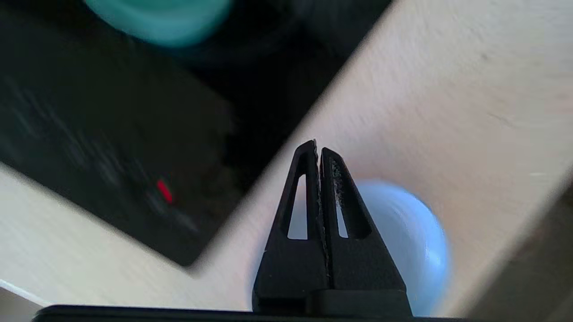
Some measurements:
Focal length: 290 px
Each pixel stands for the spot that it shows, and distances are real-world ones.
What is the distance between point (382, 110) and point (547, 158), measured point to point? about 197 millimetres
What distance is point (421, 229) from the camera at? about 305 millimetres
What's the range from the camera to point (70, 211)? about 261 millimetres
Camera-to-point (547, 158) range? about 311 millimetres
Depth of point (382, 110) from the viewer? about 280 millimetres
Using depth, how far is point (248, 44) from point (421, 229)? about 252 millimetres
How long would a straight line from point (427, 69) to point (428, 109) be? about 38 millimetres
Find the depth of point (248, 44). about 255 millimetres
